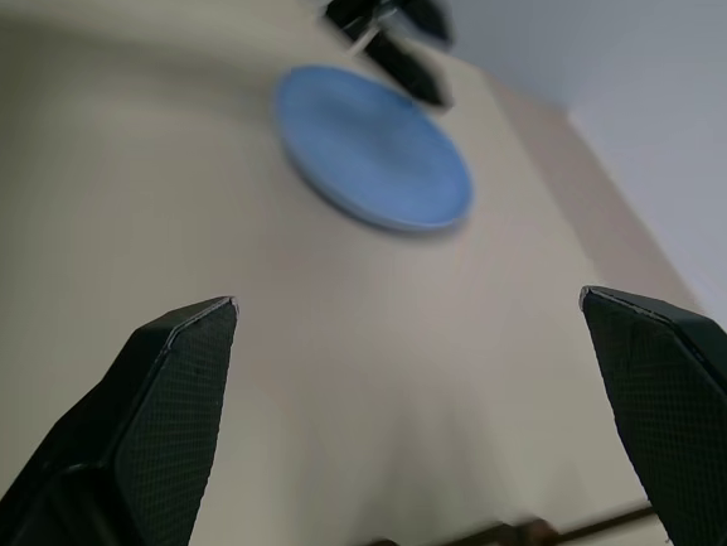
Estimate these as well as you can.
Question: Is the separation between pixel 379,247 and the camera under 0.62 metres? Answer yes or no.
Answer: Yes

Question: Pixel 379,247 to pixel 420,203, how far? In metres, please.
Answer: Approx. 0.074 metres

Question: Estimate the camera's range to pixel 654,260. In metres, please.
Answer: Approx. 0.627 metres

